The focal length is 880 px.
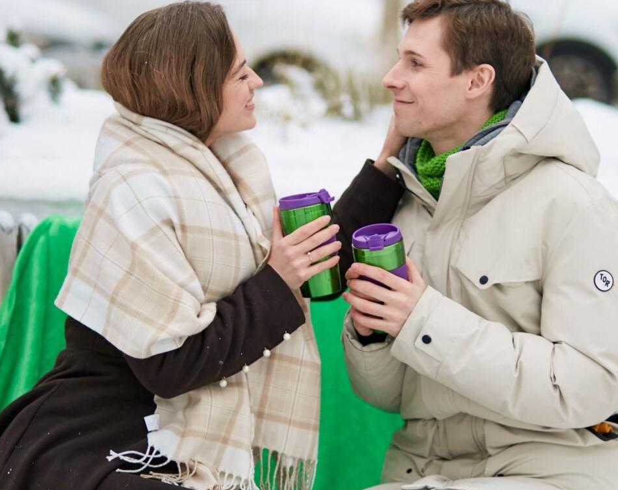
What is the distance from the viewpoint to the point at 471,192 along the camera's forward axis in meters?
2.33

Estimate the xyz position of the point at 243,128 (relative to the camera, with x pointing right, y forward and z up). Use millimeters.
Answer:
(-179, 2405, 319)

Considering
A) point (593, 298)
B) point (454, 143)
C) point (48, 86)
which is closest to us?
point (593, 298)

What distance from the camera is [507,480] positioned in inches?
85.4

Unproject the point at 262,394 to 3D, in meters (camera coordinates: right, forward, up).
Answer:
(-0.12, 2.36, -0.40)

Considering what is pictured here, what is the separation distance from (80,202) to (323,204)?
4.61 ft

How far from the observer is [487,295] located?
7.50 ft

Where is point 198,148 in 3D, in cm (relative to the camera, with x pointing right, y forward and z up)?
(-29, 232, 25)

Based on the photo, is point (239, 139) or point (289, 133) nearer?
point (239, 139)

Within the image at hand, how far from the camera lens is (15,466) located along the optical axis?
6.95 ft

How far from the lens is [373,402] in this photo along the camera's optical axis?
254 cm

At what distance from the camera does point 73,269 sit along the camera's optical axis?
86.4 inches

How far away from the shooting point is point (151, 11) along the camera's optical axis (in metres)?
2.29

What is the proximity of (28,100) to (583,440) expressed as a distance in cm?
300

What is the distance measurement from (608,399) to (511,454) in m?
0.29

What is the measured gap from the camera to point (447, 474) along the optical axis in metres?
2.35

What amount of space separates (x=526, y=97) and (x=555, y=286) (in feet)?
1.63

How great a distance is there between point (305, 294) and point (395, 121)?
0.58 metres

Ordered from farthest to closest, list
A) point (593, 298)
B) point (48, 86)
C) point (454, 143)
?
point (48, 86)
point (454, 143)
point (593, 298)

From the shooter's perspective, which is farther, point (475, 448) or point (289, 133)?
point (289, 133)

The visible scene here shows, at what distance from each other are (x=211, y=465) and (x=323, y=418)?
915 millimetres

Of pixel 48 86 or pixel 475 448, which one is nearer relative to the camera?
pixel 475 448

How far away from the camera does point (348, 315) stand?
250 cm
